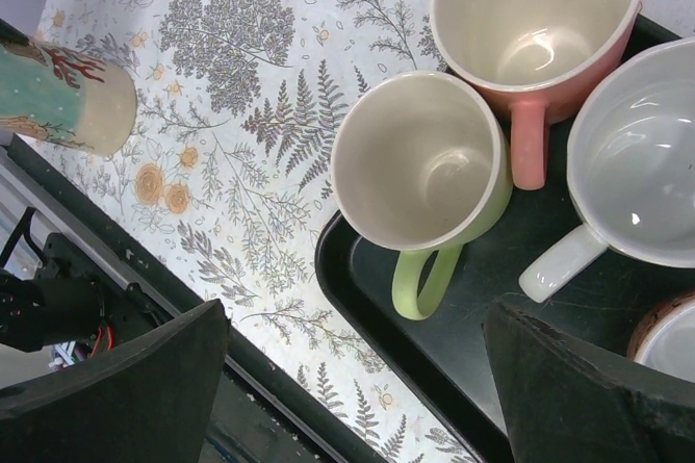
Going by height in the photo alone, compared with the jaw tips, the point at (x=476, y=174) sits higher.
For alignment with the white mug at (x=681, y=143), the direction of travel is right.
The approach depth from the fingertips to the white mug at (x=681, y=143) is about 11.7 centimeters.
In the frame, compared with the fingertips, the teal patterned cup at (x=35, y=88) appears higher.
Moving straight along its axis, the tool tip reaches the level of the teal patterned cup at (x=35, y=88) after 24.4 centimeters.
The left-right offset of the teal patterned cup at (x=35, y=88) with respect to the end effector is 25.5 centimeters left.
